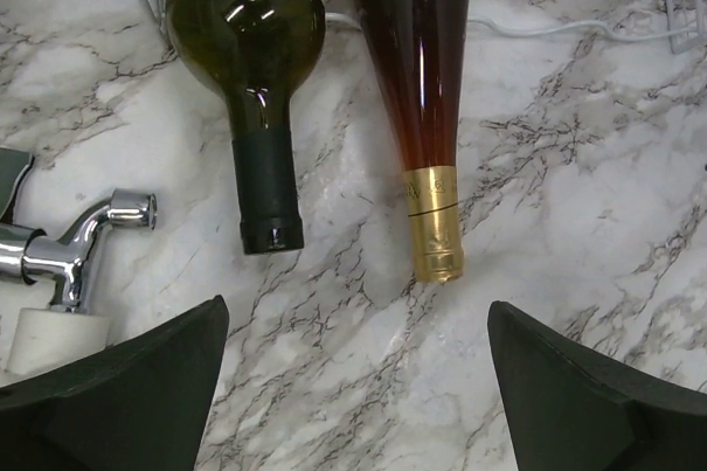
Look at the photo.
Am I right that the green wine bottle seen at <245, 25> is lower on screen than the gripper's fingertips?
No.
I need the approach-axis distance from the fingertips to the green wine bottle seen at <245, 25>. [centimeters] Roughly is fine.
Around 12 centimeters to go.
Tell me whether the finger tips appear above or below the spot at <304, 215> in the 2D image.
In the 2D image, the finger tips are below the spot at <304, 215>.
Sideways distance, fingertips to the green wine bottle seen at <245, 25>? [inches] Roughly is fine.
Should be 2 inches left.
